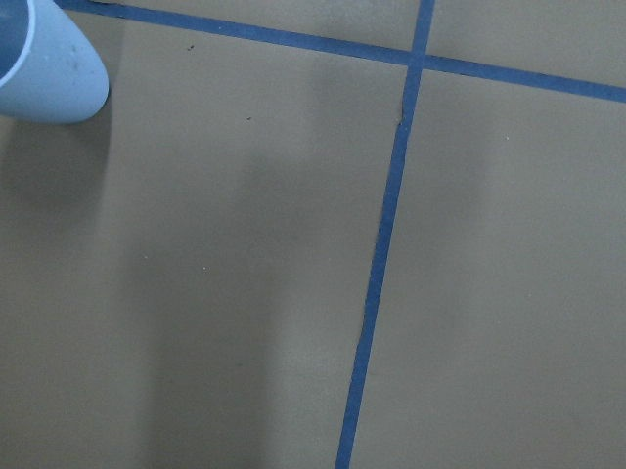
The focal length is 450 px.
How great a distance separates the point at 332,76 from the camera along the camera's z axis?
0.320m

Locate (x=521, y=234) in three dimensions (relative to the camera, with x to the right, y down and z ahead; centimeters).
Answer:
(14.8, 0.1, 32.2)

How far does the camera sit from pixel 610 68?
12.47 inches

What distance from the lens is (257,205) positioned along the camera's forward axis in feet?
1.065

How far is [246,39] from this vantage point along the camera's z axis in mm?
321

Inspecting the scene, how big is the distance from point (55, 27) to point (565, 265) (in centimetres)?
35.3

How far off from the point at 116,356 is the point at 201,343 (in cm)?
6.3

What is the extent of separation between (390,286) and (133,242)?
0.188 meters

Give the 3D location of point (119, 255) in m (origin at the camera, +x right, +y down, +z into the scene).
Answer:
(-0.141, 0.016, 0.328)

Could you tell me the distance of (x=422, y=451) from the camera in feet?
1.078

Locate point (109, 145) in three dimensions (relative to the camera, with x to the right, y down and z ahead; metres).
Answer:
(-0.148, -0.063, 0.325)

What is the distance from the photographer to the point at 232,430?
331 mm

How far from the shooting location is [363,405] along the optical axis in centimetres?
32.8

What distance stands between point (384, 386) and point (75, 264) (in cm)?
24.1

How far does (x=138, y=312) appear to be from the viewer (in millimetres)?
329

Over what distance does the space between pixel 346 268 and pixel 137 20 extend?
232 mm

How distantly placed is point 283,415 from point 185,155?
0.202 metres

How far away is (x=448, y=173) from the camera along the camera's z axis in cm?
32.1
